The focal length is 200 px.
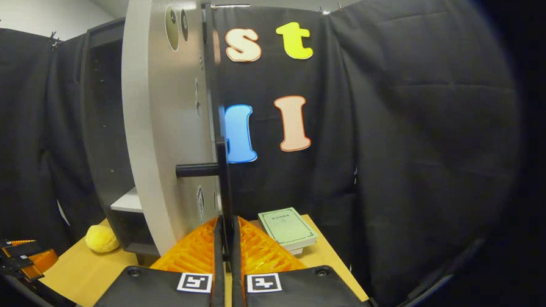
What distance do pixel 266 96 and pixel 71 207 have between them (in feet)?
3.623

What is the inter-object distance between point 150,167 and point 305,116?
728mm

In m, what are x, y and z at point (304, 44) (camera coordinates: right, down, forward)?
(0.161, -0.515, 0.711)

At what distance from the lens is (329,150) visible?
82.1 centimetres

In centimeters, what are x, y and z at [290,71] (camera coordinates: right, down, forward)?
(8.1, -35.8, 70.8)

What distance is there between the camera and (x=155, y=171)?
7.7 centimetres

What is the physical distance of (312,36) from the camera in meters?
0.722

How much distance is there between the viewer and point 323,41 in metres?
0.741

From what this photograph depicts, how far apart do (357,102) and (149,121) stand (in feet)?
2.810

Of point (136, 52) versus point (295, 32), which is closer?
point (136, 52)

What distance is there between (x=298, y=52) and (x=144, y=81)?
2.590ft

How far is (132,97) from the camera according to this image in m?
0.067

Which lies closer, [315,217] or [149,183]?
[149,183]

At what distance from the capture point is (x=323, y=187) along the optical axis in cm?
84.3

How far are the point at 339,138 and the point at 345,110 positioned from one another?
145 millimetres

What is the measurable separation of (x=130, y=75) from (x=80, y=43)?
1.190 m

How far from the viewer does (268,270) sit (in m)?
0.067

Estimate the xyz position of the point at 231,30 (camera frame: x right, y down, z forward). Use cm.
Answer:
(-13.0, -53.1, 59.5)

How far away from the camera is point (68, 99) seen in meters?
0.511

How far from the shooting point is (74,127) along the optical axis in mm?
539
